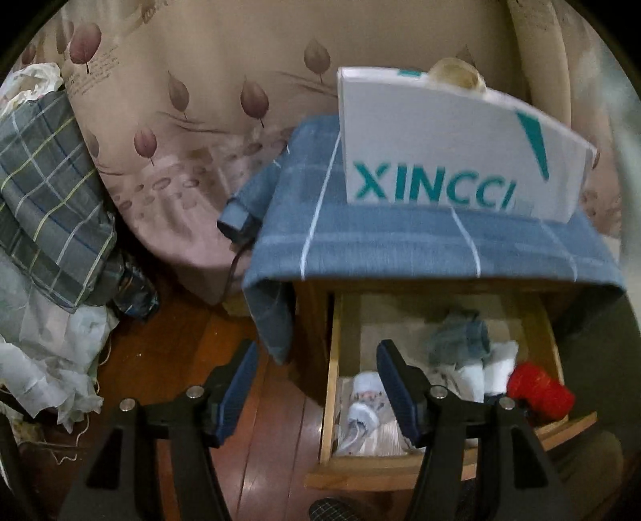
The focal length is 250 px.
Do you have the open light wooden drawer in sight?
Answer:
yes
